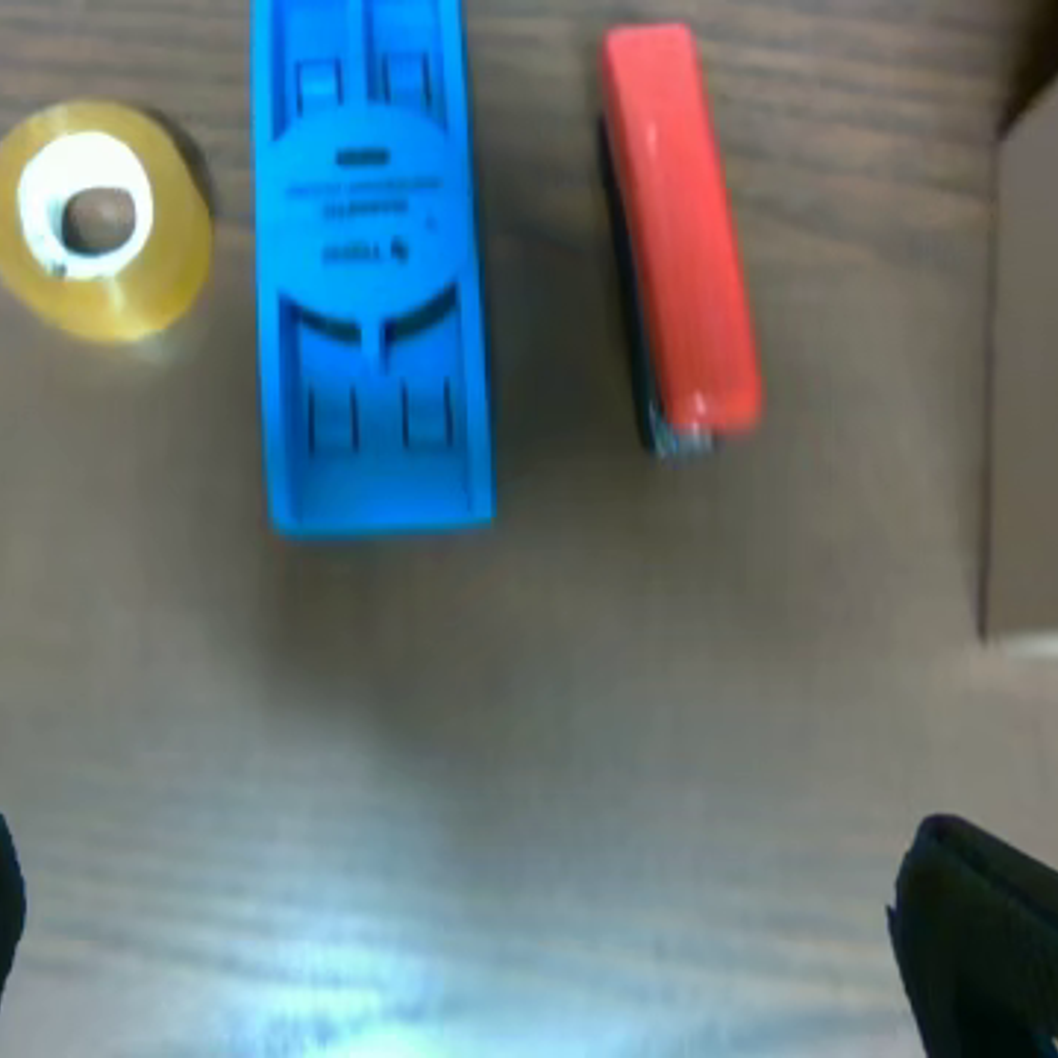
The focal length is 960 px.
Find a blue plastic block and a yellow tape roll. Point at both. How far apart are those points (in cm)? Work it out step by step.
Blue plastic block: at (380, 265), depth: about 21.7 cm
Yellow tape roll: at (95, 218), depth: about 24.8 cm
Difference across the image: about 7.9 cm
Depth difference = 24.8 - 21.7 = 3.1 cm
Distance = sqrt(difference across the image^2 + depth difference^2) = sqrt(7.9^2 + 3.1^2) = 8.5 cm
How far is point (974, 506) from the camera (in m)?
0.233
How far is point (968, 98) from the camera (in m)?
0.252
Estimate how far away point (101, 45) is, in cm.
25.7
